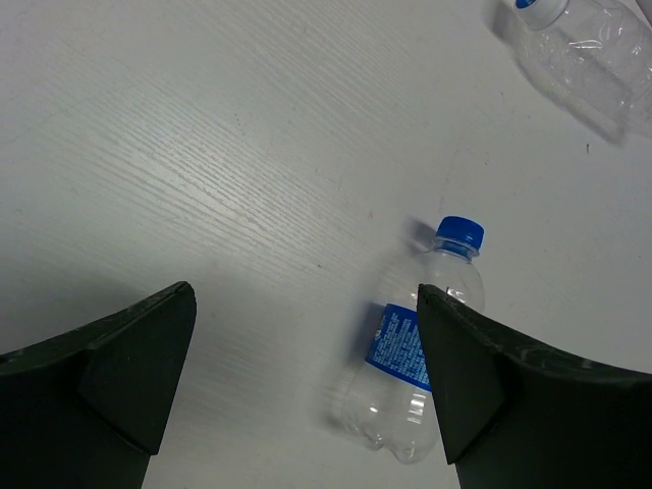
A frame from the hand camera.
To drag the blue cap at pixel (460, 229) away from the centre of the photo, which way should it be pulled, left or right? right
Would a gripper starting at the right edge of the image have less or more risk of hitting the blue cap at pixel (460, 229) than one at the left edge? more
